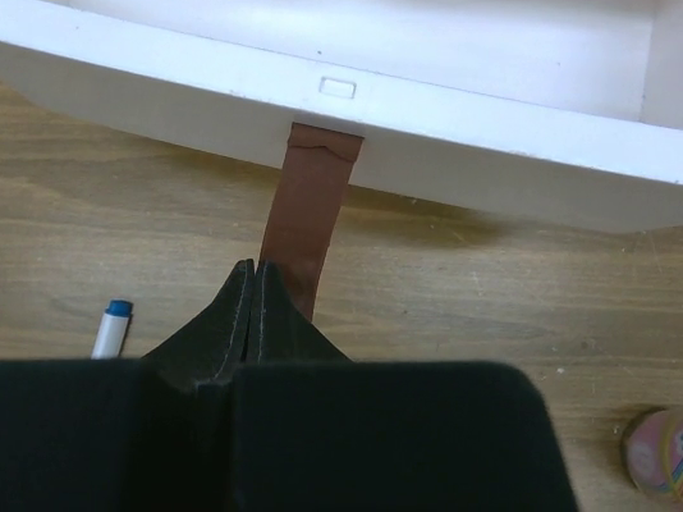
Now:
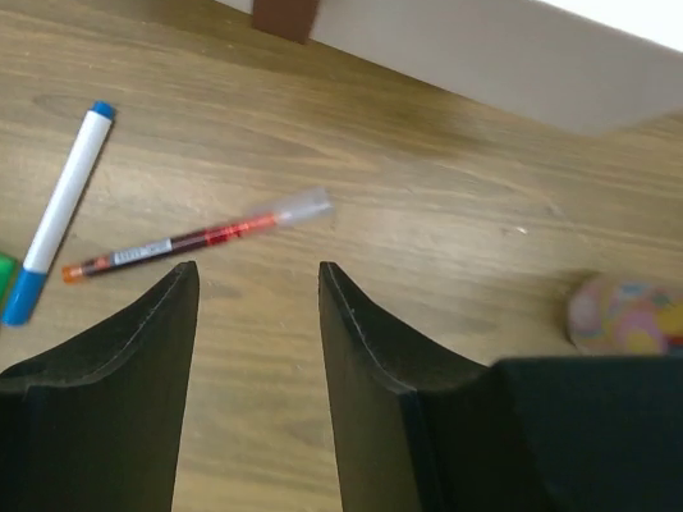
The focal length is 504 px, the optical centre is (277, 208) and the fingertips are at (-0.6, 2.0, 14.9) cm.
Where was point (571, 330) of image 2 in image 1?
[632, 476]
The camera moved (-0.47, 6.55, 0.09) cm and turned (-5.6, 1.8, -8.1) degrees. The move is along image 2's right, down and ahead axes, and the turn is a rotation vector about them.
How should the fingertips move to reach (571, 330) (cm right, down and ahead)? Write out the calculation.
In image 1: (632, 476)
Lens distortion: small
Without the rotation = (632, 476) rotated by (5.6, -1.8, 8.1) degrees = (558, 454)
Parallax in y = 454 - 330 = 124 px
Pixels from centre = 454 - 208 = 246 px
Depth = (focal length * move down - pixels from centre * move ahead) / parallax = (504 * 6.55 - 246 * 0.09) / 124 = (3301.2 - 22.14) / 124 = 3279.06 / 124 = 26.4 cm
Right of the camera ≈ 15.6 cm
Down from the camera ≈ 6.5 cm
Offset = (right, down, depth) - fingertips = (15.6, 6.5, 26.4) - (-0.6, 2.0, 14.9) = (16.2, 4.5, 11.5) cm
Is that point where the fingertips would close? no
